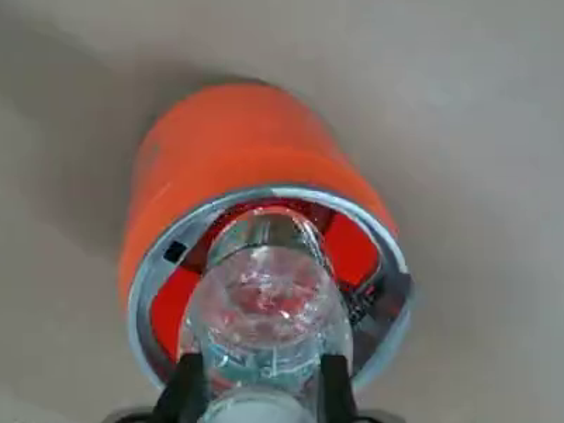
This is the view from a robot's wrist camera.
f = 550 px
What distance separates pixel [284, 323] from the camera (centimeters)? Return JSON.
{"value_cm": 17.1}

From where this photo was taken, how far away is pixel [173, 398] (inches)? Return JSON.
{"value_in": 4.9}

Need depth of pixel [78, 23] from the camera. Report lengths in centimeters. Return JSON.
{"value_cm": 42.1}

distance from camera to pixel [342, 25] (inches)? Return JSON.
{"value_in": 17.9}

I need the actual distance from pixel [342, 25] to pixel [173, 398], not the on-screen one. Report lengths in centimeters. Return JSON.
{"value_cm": 39.2}

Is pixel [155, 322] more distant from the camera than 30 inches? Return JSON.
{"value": false}

